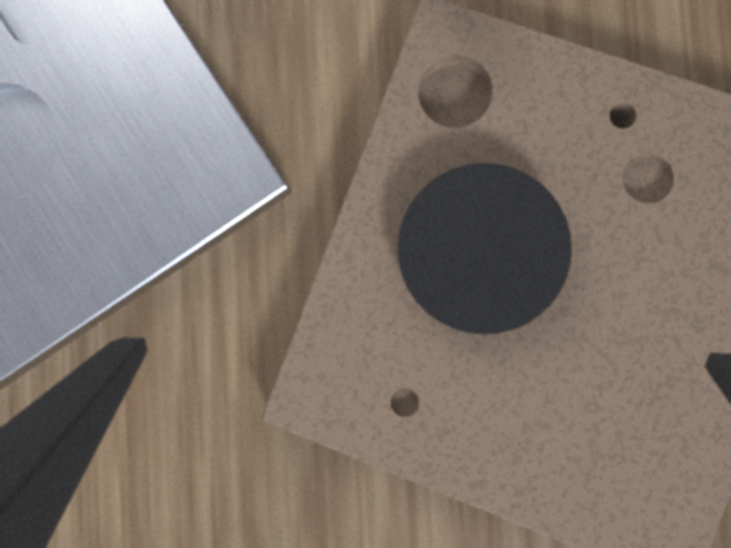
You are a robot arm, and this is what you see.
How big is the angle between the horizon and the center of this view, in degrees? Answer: 85
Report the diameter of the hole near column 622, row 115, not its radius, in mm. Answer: 7
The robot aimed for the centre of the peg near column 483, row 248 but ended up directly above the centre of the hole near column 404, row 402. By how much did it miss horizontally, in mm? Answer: 47
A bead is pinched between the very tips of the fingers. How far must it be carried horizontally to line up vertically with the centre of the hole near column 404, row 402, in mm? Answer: 19
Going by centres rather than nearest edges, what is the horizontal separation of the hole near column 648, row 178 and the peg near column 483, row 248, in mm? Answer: 49
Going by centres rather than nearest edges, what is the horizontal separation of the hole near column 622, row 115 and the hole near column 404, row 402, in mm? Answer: 99
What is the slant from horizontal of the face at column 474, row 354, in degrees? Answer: 0
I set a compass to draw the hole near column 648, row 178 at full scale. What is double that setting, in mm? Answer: 14
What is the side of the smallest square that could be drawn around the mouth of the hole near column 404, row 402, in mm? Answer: 8
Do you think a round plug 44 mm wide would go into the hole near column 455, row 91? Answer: No.
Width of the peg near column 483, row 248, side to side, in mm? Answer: 45
